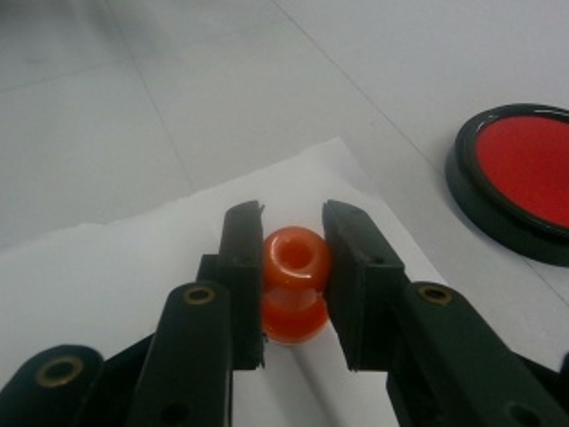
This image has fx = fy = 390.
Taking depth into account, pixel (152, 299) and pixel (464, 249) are 4 in apart.
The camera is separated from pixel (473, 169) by 6 in.
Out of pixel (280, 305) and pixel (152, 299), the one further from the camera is pixel (152, 299).
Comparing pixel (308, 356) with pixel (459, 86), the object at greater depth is pixel (459, 86).
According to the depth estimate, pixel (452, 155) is 6 in from the camera.
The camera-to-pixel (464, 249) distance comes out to 5 in.
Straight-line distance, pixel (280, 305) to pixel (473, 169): 4 in.
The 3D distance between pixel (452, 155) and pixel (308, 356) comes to 4 in.
